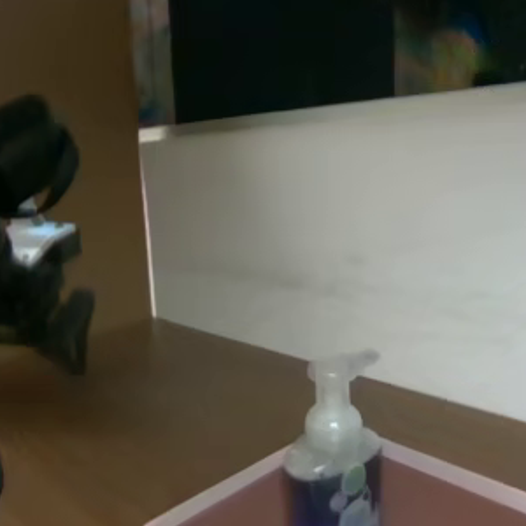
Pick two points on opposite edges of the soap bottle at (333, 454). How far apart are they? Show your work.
Actual size ≈ 6.9 cm
Edge pixels: (288, 454), (379, 454)
Size in pixels = 379 - 288 = 91 px
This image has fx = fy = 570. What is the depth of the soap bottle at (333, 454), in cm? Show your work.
Depth = focal length * actual size / size in pixels = 570 * 6.9 / 91 = 43.2 cm
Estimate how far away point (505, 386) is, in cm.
67.5
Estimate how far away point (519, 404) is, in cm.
66.6
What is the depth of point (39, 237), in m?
0.491
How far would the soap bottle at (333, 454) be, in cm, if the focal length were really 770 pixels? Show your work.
Depth = focal length * actual size / size in pixels = 770 * 6.9 / 91 = 58.4 cm
